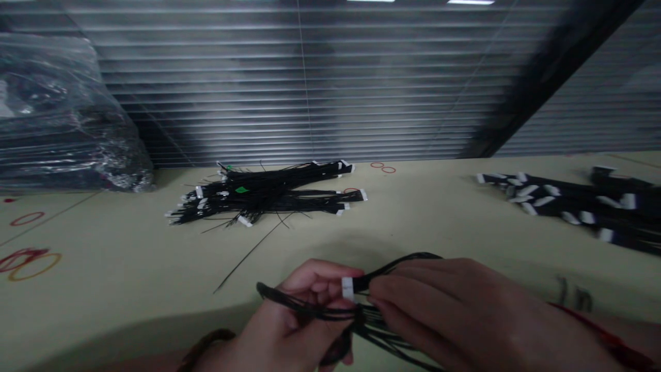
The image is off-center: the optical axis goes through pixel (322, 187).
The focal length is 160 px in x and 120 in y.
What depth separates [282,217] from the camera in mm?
283

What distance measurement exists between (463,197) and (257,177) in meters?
0.450

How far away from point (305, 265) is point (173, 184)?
426mm

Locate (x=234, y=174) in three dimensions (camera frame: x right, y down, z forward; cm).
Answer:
(-22.3, -4.3, 41.7)

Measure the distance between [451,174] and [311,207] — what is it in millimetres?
387

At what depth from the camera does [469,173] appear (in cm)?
42.6

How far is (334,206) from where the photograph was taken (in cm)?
31.4

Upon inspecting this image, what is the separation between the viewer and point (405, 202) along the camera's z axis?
0.326m

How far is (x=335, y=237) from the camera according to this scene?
254 millimetres

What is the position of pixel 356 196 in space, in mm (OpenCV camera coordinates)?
(71, 25, 331)

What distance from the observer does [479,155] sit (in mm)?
490

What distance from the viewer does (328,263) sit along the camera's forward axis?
13.6cm

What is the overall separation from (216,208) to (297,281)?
241 millimetres

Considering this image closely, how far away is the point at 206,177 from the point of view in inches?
16.94

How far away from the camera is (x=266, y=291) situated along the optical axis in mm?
126

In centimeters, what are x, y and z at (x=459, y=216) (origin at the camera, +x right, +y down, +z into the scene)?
(24.2, 6.8, 28.8)
